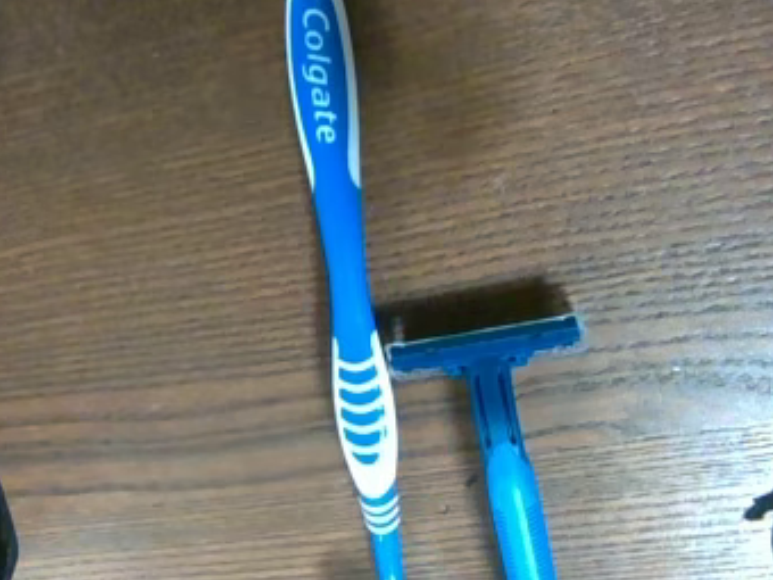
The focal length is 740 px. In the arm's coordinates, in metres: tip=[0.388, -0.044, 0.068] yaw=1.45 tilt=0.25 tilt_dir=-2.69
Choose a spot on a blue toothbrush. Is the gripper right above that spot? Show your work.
Blue toothbrush: pixel (373, 456)
Going straight down, the gripper lands at: (406, 343)
Offset right in the image ≈ -0.006 m
Offset up in the image ≈ -0.026 m
Image right, in the arm's axes = (cos(yaw), sin(yaw)) = (cos(1.45), sin(1.45)) = (0.121, 0.993)
Image up, in the arm's axes = (-sin(yaw), cos(yaw)) = (-0.993, 0.121)
Move = offset right × image right + offset up × image up = -0.006 × (0.121, 0.993) + (-0.026) × (-0.993, 0.121) = (0.025, -0.009) m
Goal = tip + move = (0.388, -0.044) + (0.025, -0.009) = (0.413, -0.053) m
Distance to move = √(0.025² + (-0.009)²) = 0.027 m
Lined up (within 0.02 m)? 0.027 ≥ 0.02, so no
